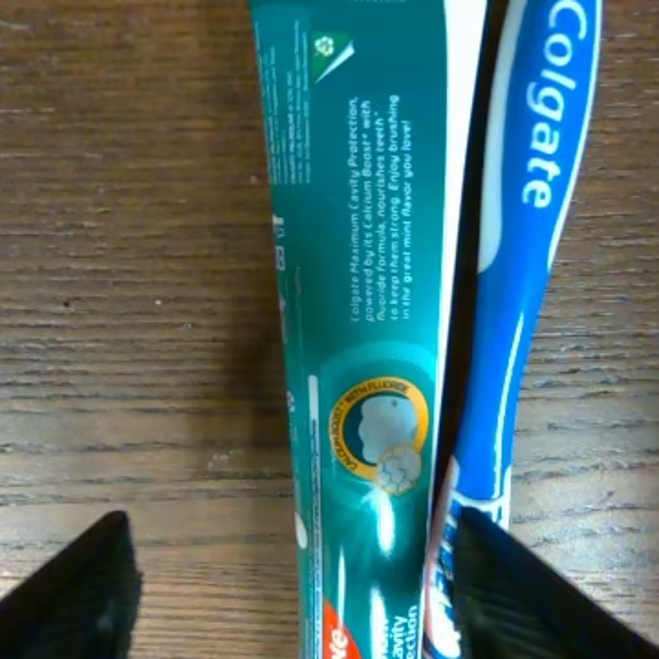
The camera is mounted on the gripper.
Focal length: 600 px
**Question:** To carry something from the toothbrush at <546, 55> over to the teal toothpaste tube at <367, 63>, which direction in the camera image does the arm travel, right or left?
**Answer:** Left.

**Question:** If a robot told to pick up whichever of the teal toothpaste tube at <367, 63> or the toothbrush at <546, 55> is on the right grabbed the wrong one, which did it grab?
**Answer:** The teal toothpaste tube.

